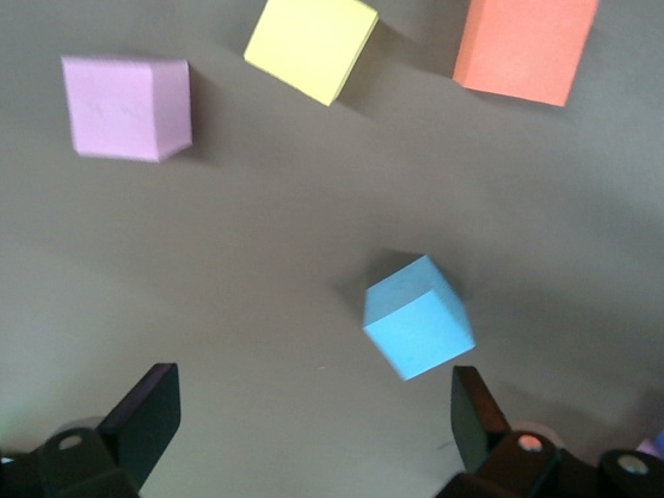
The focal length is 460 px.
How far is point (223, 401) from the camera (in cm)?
46.9
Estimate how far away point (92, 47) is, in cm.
35.1
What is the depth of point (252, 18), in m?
0.33
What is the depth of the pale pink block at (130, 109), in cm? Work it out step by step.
Physical span ~ 8.3 cm
Opposite edges: (68, 108), (191, 111)
Span in pixels = sqrt((191 - 68)**2 + (111 - 108)**2) = 123 px
Distance from the camera = focal length * physical span / span in pixels = 460 * 8.3 / 123 = 31.0 cm
